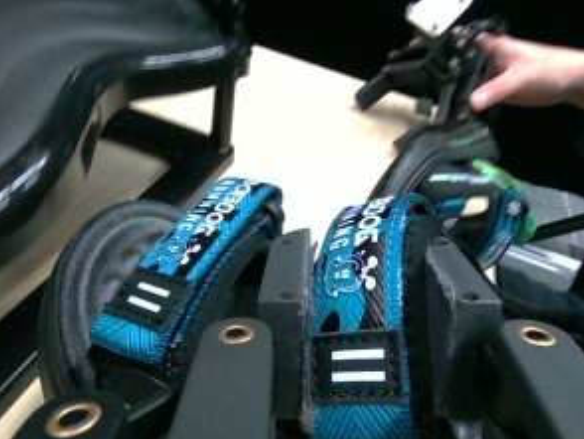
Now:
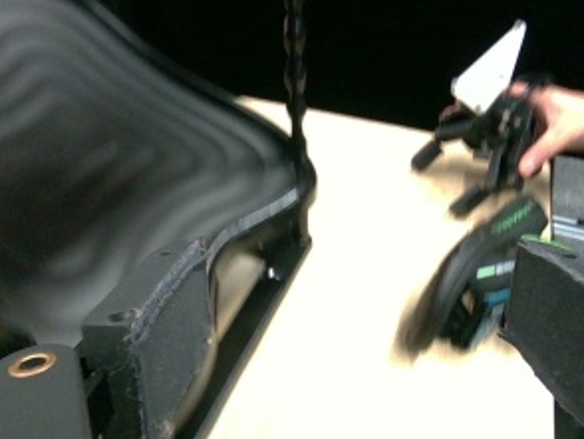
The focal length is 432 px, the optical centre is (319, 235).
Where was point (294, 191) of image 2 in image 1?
[222, 48]
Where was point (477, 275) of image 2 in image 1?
[431, 178]
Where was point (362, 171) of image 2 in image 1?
[299, 101]
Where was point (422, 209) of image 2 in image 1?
[361, 149]
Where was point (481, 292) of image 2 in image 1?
[435, 196]
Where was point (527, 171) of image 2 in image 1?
[478, 104]
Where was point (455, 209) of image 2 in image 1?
[399, 142]
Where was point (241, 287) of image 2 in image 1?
[138, 186]
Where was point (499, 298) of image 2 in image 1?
[453, 205]
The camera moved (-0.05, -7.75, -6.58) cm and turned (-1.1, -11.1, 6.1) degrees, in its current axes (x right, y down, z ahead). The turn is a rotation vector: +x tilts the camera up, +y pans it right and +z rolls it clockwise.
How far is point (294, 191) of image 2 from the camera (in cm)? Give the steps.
In image 1: (222, 48)
Lens distortion: small
Without the rotation = (222, 48) rotated by (1.1, 11.1, -6.1) degrees = (287, 50)
Disparity in y = 50 − 191 = -141 px
Pixels from centre = 50 − 235 = -185 px
Depth = (focal length × move down − pixels from centre × move ahead) / disparity = (432 × (-7.75) − (-185) × (-6.58)) / (-141) = (-3348 − 1217.3) / (-141) = -4565.3 / (-141) = 32.4 cm
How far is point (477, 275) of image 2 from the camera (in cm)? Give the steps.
In image 1: (431, 178)
Lens distortion: small
Without the rotation = (431, 178) rotated by (1.1, 11.1, -6.1) degrees = (519, 148)
Disparity in y = 148 − 275 = -127 px
Pixels from centre = 148 − 235 = -87 px
Depth = (focal length × move down − pixels from centre × move ahead) / disparity = (432 × (-7.75) − (-87) × (-6.58)) / (-127) = (-3348 − 572.46) / (-127) = -3920.46 / (-127) = 30.9 cm
